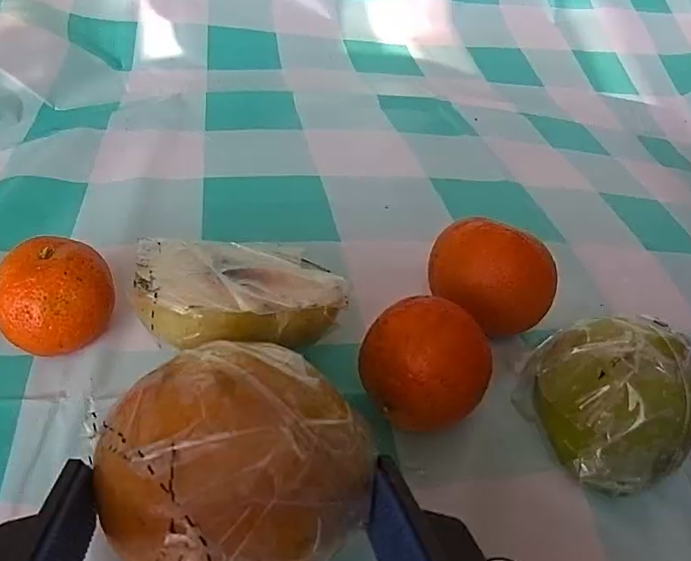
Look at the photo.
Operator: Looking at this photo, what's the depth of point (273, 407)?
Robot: Estimated at 10.2 centimeters.
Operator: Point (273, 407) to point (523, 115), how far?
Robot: Close to 35.5 centimeters.
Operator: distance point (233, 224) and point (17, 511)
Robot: That's roughly 14.6 centimeters.
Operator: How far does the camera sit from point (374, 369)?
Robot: Estimated at 14.5 centimeters.
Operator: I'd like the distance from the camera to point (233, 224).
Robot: I'd estimate 22.7 centimeters.
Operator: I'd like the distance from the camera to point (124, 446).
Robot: The camera is 9.8 centimeters from point (124, 446).
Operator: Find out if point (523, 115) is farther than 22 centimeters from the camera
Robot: yes
